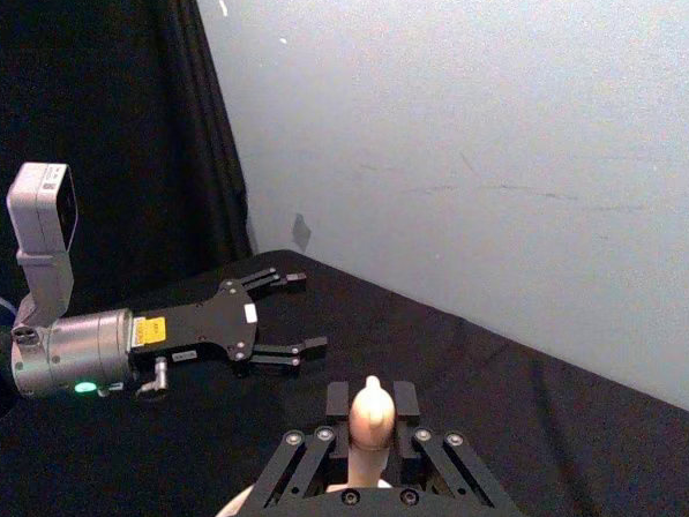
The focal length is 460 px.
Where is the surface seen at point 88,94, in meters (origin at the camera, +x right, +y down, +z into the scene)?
(-0.469, -0.302, 0.826)

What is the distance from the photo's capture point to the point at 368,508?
0.313 ft

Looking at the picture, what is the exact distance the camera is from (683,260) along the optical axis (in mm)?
361

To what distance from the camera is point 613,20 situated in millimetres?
344

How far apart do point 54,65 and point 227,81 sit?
11.55 inches

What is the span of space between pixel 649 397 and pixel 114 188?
2.987 feet

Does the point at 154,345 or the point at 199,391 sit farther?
the point at 199,391

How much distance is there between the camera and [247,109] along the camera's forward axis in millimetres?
854

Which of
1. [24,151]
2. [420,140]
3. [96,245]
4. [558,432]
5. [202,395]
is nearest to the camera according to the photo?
[558,432]

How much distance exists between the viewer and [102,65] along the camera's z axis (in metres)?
0.829

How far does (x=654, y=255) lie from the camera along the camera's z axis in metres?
0.377

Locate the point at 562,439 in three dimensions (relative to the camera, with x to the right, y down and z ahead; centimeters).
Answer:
(18.1, 15.0, 37.4)

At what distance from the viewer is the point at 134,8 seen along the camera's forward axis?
839mm

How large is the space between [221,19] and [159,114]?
227 millimetres

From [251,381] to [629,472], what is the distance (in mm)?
362

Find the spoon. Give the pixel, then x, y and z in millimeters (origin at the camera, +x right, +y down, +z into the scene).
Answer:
(373, 414), at (9, 49, 144)

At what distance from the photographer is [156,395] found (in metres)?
0.343

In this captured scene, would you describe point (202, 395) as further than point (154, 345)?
Yes
